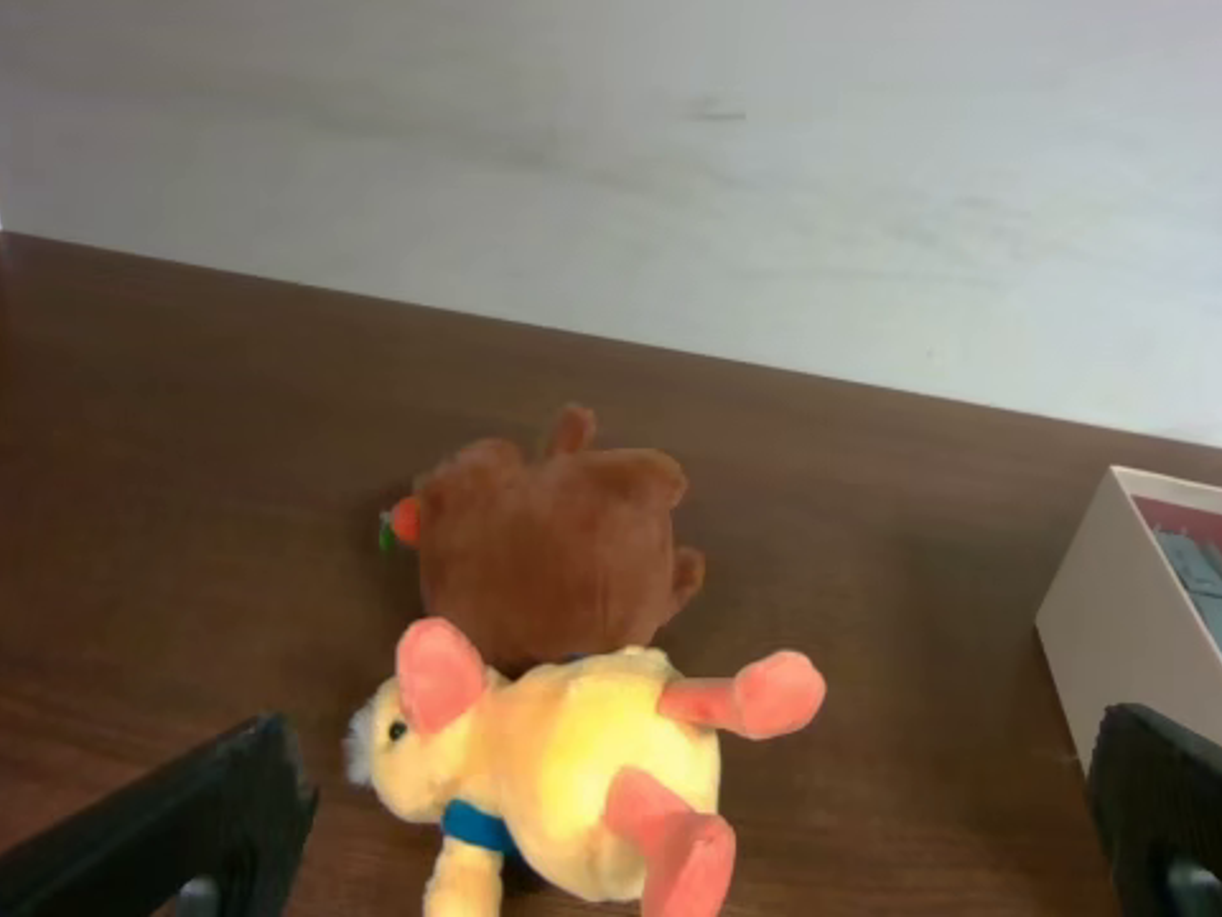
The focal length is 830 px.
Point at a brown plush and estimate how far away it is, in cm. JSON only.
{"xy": [556, 569], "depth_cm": 28.9}
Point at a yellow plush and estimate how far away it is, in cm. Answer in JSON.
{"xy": [561, 765], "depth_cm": 21.9}
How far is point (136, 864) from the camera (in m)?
0.068
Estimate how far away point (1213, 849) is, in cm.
7.5
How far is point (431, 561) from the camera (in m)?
0.309
